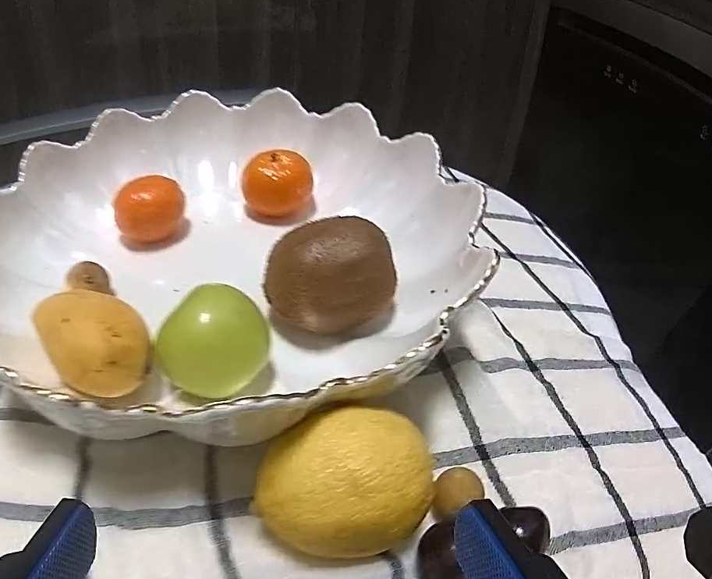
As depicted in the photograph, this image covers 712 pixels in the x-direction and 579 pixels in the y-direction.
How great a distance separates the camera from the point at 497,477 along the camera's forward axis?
0.20 meters

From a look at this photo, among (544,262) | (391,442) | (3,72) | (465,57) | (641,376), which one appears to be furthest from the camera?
(465,57)

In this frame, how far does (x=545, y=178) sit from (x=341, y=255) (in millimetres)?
673

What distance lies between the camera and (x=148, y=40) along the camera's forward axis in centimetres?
61.2

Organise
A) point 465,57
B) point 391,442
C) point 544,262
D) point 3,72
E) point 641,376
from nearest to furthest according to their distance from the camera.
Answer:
point 391,442 < point 641,376 < point 544,262 < point 3,72 < point 465,57

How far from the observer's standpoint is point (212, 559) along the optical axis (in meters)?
0.15

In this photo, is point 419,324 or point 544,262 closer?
point 419,324

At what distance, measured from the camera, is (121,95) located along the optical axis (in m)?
0.66

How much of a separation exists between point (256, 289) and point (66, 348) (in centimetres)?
11.7

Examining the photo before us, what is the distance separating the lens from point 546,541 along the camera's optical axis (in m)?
0.16

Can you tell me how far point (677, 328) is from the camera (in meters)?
0.51

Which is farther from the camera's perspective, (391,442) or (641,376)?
(641,376)

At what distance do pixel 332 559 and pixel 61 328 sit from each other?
0.14 metres

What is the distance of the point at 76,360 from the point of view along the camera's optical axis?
0.17 meters

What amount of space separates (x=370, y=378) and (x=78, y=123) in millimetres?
734

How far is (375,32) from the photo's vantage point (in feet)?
2.26

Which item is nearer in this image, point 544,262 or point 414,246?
point 414,246

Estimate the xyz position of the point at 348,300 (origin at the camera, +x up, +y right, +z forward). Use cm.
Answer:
(-0.5, -0.3, 21.7)

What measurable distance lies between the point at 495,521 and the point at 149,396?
159mm

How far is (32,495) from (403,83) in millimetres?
773

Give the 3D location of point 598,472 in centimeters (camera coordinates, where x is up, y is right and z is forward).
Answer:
(-8.4, 12.5, 20.6)

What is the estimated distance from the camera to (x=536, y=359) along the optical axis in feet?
0.85

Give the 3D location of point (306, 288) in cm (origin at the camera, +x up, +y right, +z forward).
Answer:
(0.1, -2.2, 21.4)
